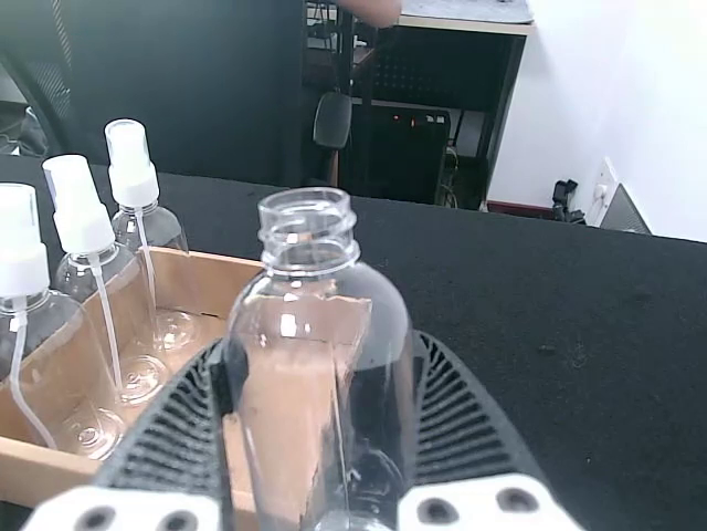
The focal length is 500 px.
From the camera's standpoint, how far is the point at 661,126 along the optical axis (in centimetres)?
110.6

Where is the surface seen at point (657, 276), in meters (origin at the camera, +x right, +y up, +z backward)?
(0.246, -0.013, -0.397)

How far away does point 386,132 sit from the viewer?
5.299 ft

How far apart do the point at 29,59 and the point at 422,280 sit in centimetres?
69.4

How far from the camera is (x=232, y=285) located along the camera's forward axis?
33.2 cm

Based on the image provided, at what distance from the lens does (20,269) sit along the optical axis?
197mm

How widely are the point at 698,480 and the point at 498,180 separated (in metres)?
1.582

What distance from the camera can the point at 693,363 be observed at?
0.324 meters

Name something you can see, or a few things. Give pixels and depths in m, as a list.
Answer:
- dark desk (475, 235): 0.443 m
- white wall (619, 100): 1.353 m

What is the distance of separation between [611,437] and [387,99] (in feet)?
5.051

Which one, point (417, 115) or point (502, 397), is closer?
point (502, 397)

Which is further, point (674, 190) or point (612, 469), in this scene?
point (674, 190)

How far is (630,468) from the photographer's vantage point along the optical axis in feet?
0.868

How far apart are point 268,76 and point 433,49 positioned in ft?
3.315

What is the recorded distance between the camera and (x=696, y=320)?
356mm

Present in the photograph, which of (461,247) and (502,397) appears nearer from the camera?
(502,397)

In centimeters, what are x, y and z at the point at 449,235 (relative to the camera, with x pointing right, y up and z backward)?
(9.1, 2.2, -44.3)

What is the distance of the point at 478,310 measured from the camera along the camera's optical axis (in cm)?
36.3
